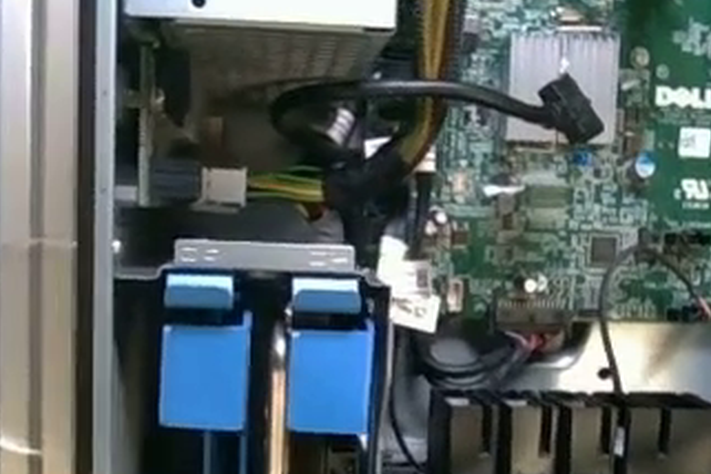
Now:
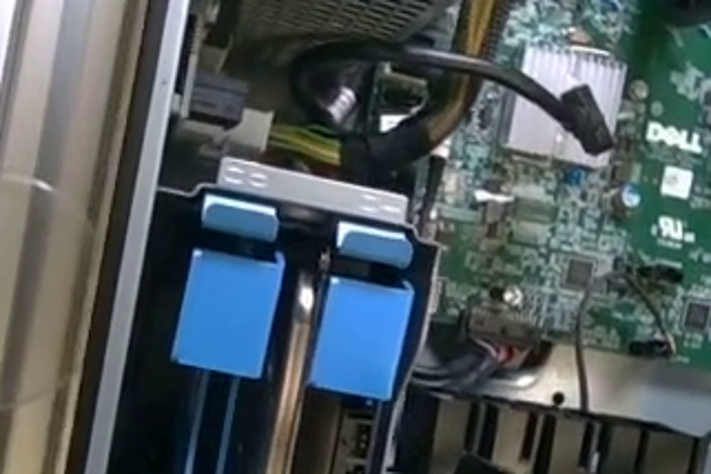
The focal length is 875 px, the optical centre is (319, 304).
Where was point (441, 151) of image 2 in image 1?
[425, 166]
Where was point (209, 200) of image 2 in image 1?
[170, 280]
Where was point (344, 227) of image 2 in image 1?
[298, 284]
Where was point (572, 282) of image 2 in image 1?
[597, 259]
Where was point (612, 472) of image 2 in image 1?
[637, 454]
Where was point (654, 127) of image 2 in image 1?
[662, 91]
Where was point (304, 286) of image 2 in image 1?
[278, 337]
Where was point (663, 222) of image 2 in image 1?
[686, 185]
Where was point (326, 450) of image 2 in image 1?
out of view
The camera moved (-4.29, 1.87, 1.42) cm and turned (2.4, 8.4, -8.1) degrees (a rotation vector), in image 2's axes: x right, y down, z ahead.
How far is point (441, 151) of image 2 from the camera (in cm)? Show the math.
In image 1: (425, 166)
Lens distortion: small
Without the rotation = (425, 166) rotated by (-2.4, -8.4, 8.1) degrees = (312, 211)
Parallax in x = 312 − 441 = -129 px
Pixels from centre = 312 − 319 = -7 px
Depth = (focal length × move right − pixels from centre × move ahead) / parallax = (875 × (-4.29) − (-7) × 1.42) / (-129) = (-3753.75 − (-9.94)) / (-129) = -3743.81 / (-129) = 29.0 cm
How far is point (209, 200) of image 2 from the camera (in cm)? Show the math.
In image 1: (170, 280)
Lens distortion: small
Without the rotation = (170, 280) rotated by (-2.4, -8.4, 8.1) degrees = (37, 286)
Parallax in x = 37 − 209 = -172 px
Pixels from centre = 37 − 319 = -282 px
Depth = (focal length × move right − pixels from centre × move ahead) / parallax = (875 × (-4.29) − (-282) × 1.42) / (-172) = (-3753.75 − (-400.44)) / (-172) = -3353.31 / (-172) = 19.5 cm
